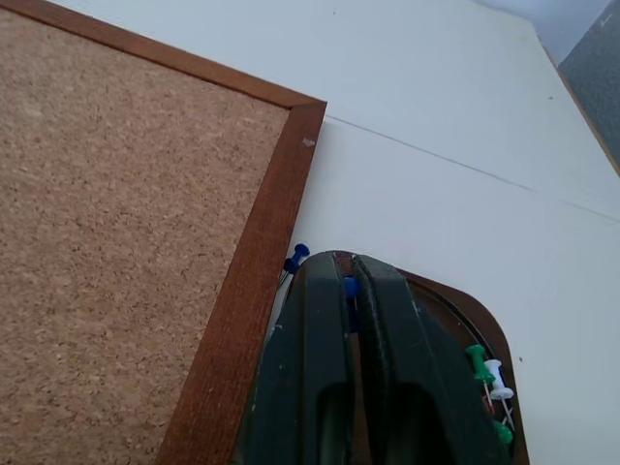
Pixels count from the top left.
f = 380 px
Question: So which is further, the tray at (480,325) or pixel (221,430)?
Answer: The tray at (480,325).

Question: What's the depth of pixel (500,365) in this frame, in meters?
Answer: 0.137 meters.

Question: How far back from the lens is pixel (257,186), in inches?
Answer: 6.3 inches.

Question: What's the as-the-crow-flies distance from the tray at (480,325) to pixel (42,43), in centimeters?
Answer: 23.3 centimeters.

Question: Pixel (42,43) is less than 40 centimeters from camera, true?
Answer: Yep.

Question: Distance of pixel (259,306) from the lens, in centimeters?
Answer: 12.4 centimeters.

